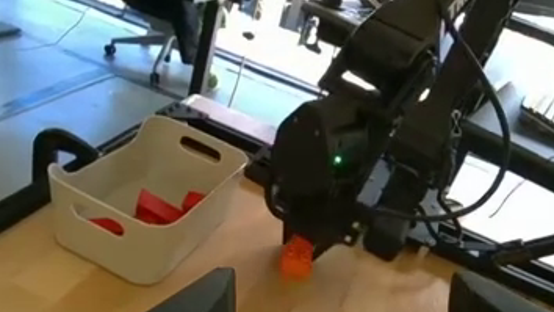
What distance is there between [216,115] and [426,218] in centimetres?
39.3

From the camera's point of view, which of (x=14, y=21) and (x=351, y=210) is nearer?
(x=351, y=210)

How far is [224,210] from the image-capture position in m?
0.602

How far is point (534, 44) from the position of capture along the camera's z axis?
3140 mm

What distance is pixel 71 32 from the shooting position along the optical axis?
354.8cm

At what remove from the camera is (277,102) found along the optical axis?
124.78 inches

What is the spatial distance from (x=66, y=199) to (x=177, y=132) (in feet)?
0.616

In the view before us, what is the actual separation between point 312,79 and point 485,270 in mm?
2852

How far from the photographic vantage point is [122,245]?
47.1cm

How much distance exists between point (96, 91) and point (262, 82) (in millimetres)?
1044

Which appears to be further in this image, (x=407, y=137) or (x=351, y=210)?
(x=407, y=137)

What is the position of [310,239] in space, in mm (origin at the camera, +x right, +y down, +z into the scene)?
(36, 89, 534)

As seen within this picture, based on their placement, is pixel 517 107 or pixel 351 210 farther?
pixel 517 107

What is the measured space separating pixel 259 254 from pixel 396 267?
0.188 metres

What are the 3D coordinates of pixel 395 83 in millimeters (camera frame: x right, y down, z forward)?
(105, -63, 455)

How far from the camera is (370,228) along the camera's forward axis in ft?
1.782

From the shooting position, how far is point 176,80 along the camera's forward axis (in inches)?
132.23

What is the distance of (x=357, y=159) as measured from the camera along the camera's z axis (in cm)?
46.1

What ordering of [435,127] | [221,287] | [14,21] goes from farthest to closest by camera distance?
[14,21]
[435,127]
[221,287]

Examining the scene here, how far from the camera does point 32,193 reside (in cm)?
54.9

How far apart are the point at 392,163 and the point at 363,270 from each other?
0.518ft

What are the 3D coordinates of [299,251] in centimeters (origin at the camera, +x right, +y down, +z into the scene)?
(2.6, 10.8, 56.3)

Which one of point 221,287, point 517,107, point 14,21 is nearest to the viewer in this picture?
point 221,287
